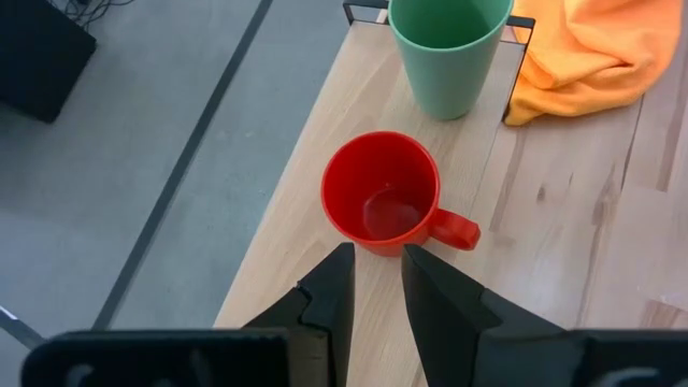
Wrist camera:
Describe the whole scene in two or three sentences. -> A red mug and a pale green cup stand on a light wooden surface, with a crumpled orange cloth at the upper right. Black gripper fingers reach in from the bottom, close to the red mug. A grey floor with a dark line across it is visible on the left, with a dark object and some cables in the corner.
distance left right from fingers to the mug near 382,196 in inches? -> 0.9 to the right
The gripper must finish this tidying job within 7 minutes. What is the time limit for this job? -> 7 minutes
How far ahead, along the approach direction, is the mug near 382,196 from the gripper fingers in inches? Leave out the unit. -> 8.7
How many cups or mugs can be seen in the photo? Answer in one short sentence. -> There are two cups or mugs in view.
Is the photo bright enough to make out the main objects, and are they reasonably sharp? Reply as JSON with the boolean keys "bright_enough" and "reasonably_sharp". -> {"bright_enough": true, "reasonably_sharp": true}
